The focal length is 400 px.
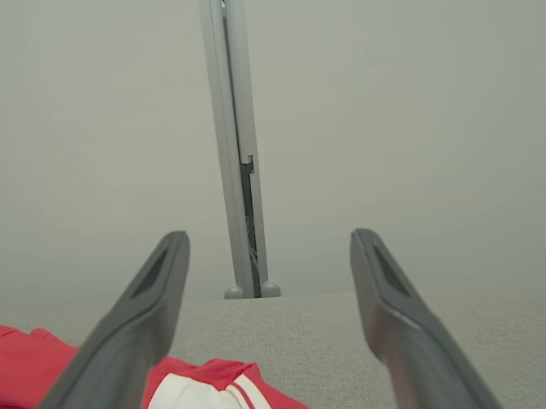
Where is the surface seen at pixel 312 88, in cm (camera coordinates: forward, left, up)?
(71.0, -6.9, 20.5)

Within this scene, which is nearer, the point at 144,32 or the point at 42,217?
the point at 144,32

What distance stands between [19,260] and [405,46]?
0.845 m

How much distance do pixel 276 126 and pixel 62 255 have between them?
501mm

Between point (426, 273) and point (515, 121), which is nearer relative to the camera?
point (515, 121)

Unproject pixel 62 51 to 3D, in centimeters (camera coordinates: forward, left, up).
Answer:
(69.3, 37.0, 26.9)

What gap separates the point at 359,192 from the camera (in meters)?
0.759

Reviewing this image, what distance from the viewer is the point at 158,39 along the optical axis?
686 millimetres

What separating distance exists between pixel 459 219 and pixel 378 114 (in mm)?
255

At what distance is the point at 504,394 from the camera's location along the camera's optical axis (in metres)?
0.313

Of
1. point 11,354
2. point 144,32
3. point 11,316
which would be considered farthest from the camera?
point 144,32

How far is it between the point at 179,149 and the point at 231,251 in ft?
0.725

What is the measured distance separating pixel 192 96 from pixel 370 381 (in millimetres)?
555

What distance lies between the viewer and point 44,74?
703 mm

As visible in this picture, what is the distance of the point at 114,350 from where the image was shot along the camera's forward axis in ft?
0.231

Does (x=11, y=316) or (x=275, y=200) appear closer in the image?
(x=11, y=316)

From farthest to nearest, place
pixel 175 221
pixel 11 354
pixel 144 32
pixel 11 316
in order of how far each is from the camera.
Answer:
pixel 175 221 > pixel 144 32 > pixel 11 316 > pixel 11 354

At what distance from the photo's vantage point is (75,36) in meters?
0.686

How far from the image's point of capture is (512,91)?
69.5cm

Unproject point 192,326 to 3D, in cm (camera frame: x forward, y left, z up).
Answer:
(44.3, 8.9, -13.6)

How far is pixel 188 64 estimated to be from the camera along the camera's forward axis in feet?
2.284

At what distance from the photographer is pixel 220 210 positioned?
30.19 inches

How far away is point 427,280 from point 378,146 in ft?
0.950
